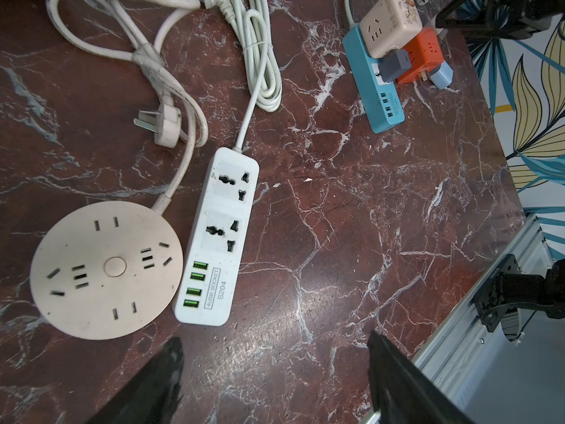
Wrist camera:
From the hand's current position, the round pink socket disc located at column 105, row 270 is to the left.
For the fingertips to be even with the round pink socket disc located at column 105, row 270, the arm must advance 8.4 centimeters.
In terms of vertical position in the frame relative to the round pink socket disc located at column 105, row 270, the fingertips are further down.
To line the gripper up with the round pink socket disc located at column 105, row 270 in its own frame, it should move 13.4 centimeters to the left and 3.4 centimeters down.
